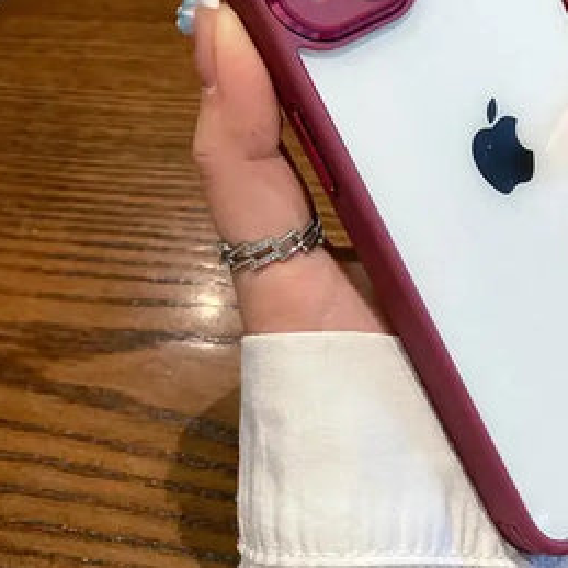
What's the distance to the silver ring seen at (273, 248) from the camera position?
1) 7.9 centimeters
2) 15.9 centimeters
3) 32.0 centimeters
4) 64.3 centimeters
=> 3)
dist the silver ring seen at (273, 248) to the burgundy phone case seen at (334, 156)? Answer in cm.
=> 3.0 centimeters.
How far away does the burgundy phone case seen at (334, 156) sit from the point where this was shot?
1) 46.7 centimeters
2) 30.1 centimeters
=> 2)
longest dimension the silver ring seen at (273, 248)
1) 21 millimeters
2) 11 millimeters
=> 1)
